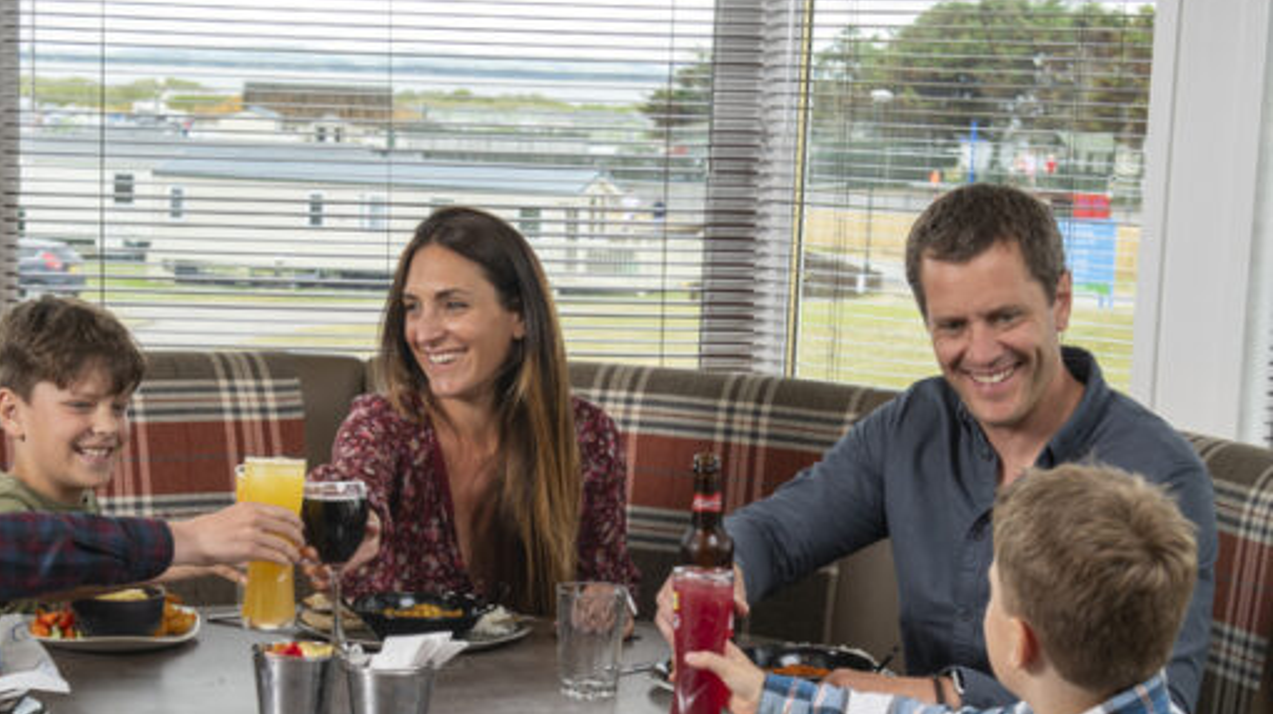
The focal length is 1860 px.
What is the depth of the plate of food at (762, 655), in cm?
225.0
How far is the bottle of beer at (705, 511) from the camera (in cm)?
209.4
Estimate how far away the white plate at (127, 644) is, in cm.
229.1
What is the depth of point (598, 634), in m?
2.143
